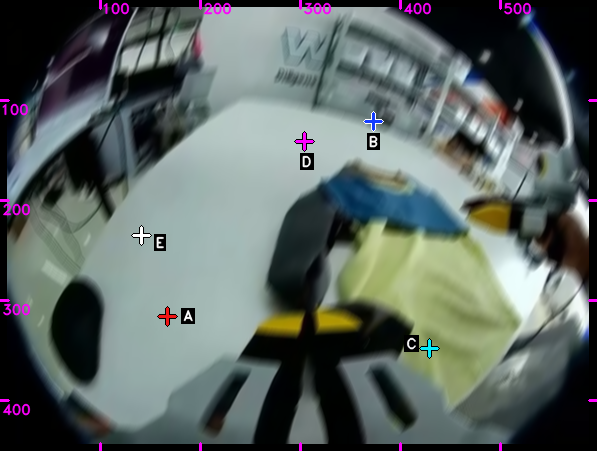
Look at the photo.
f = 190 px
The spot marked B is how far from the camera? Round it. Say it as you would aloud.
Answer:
one hundred ninety-six centimetres
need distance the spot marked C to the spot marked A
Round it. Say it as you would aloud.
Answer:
twenty-four centimetres
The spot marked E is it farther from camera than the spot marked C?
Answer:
yes
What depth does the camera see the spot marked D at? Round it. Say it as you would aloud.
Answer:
forty-four centimetres
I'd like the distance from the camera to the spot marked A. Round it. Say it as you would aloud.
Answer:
eleven centimetres
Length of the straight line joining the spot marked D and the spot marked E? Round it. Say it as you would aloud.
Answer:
forty centimetres
